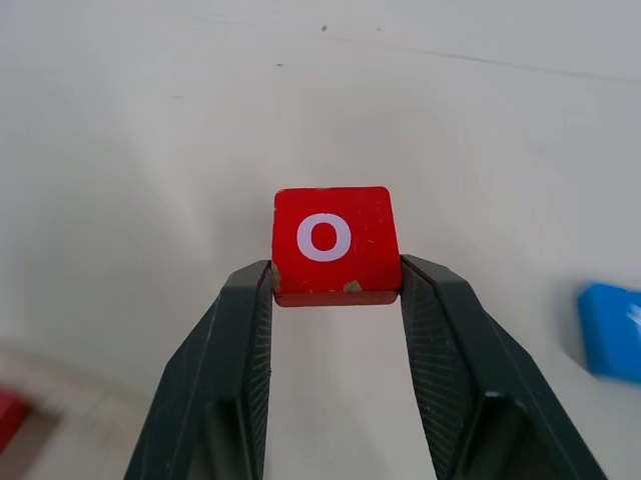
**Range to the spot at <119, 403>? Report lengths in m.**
The camera is 0.115 metres from the spot at <119, 403>.

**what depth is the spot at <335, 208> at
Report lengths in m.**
Looks like 0.107 metres.

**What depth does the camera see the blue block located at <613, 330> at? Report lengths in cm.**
It's about 12.6 centimetres away.

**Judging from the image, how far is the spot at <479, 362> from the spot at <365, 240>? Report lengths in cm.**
Just about 4.6 centimetres.

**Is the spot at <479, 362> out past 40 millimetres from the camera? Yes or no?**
yes

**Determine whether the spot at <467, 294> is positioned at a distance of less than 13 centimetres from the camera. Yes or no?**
yes

